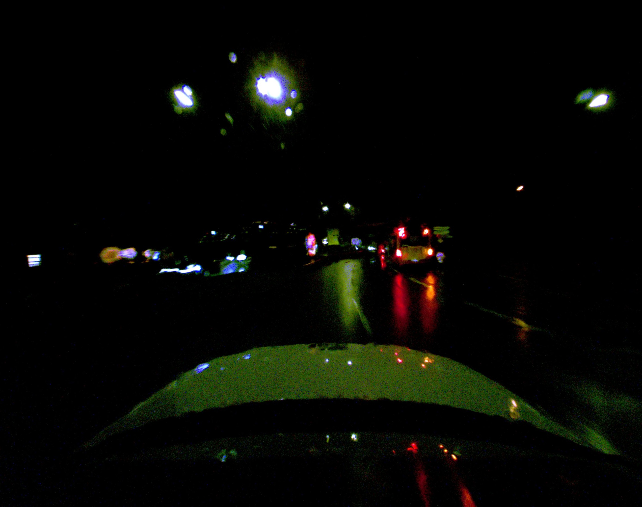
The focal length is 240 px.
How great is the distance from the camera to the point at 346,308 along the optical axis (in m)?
6.35

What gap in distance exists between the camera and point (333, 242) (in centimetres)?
4630

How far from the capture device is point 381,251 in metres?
55.9

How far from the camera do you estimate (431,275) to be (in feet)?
58.2

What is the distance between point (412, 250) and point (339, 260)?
2836 cm

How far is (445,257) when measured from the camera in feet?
70.3

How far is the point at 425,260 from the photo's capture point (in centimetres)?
1787

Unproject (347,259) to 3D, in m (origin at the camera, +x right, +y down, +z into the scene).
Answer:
(4.12, 1.44, 45.99)

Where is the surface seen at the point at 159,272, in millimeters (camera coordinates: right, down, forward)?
(-13429, 1639, 19458)

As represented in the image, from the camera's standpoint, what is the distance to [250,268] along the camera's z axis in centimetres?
1991

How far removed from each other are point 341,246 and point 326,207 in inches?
308

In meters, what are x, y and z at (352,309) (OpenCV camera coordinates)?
(0.69, 1.46, 6.21)

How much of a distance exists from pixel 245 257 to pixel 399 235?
1852cm

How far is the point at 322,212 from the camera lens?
4581 cm

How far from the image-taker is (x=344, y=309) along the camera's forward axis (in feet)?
20.5
